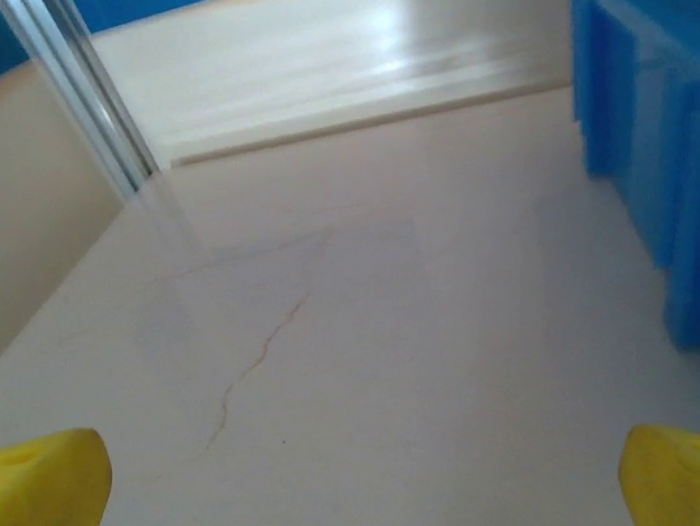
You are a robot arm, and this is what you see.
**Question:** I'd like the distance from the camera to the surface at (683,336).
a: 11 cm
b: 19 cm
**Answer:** b

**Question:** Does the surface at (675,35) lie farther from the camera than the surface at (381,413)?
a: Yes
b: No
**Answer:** b

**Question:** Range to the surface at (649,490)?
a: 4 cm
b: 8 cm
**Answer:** b

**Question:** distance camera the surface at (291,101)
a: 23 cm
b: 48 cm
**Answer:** b

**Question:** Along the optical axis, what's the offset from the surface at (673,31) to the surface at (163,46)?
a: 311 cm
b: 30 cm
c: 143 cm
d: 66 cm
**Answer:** b

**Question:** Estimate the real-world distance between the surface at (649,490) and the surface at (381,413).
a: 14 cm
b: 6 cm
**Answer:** a

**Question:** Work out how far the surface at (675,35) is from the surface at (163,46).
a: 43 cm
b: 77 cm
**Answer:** a

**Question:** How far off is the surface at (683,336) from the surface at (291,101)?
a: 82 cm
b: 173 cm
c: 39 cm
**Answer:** c

